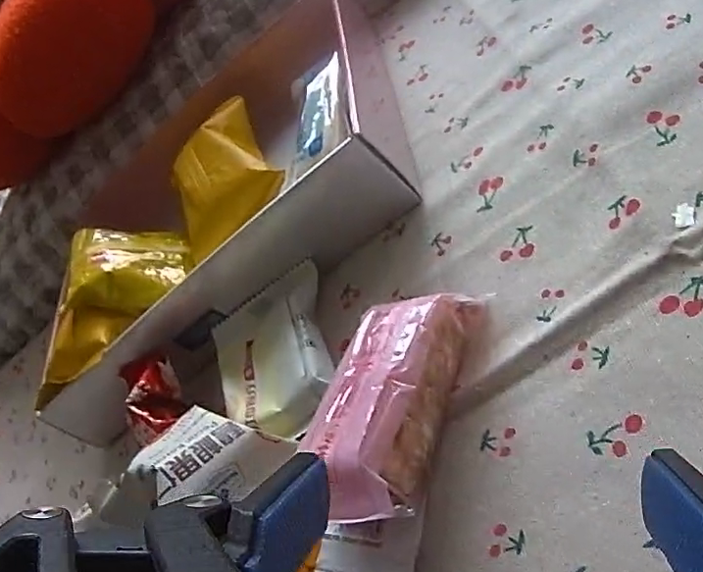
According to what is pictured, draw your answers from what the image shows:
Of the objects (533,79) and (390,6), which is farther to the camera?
(390,6)

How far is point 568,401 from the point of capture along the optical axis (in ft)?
0.706

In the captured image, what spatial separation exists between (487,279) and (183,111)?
0.303 meters

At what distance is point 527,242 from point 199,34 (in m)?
0.343

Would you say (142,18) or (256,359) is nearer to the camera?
(256,359)

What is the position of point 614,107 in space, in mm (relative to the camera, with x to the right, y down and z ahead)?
(101, -71, 268)

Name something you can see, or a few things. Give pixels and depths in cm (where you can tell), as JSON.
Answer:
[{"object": "pink wafer pack", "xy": [392, 386], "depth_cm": 22.4}, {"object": "shallow pink-rimmed box", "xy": [378, 123]}, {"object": "orange pumpkin cushion", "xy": [84, 3], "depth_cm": 46.4}]

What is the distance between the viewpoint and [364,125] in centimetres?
30.5

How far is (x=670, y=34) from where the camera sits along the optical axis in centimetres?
26.9

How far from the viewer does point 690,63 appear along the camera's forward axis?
0.253 metres

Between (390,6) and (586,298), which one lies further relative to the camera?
(390,6)

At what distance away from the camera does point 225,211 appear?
1.279ft

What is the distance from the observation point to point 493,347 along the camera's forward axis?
0.816ft

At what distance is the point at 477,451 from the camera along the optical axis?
23.0cm

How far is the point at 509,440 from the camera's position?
0.223m

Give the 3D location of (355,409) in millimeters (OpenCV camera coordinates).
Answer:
(1, 38, 223)

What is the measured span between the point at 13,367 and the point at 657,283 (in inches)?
22.06

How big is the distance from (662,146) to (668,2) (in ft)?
0.285
